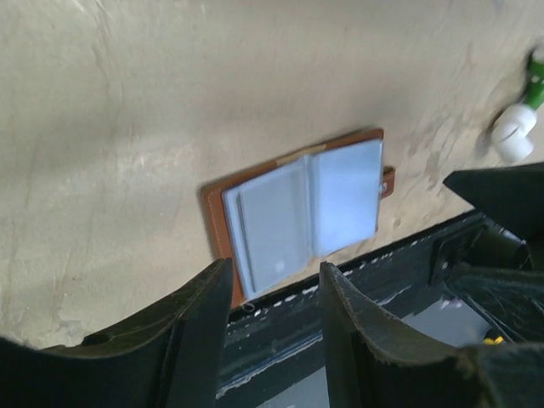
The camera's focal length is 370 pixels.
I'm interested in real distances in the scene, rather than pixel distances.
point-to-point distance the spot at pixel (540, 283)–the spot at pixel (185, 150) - 193mm
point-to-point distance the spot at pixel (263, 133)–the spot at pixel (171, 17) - 86mm
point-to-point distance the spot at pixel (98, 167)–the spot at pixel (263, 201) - 104mm
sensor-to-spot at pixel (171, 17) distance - 186mm
